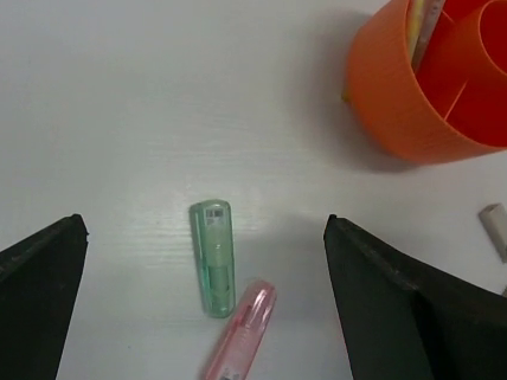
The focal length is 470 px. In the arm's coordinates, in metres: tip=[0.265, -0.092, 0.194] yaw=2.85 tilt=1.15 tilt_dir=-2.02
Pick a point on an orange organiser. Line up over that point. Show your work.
Orange organiser: at (493, 108)
Going straight down, the gripper lands at: (123, 259)
Offset right in the image ≈ 0.285 m
Offset up in the image ≈ 0.121 m
Image right, in the arm's axes = (cos(yaw), sin(yaw)) = (cos(2.85), sin(2.85)) = (-0.958, 0.287)
Image up, in the arm's axes = (-sin(yaw), cos(yaw)) = (-0.287, -0.958)
Move = offset right × image right + offset up × image up = 0.285 × (-0.958, 0.287) + 0.121 × (-0.287, -0.958) = (-0.308, -0.034) m
Target = tip + move = (0.265, -0.092) + (-0.308, -0.034) = (-0.043, -0.126) m
Length of the move = √((-0.308)² + (-0.034)²) = 0.310 m
Lined up already (within 0.02 m)? 0.310 ≥ 0.02, so no
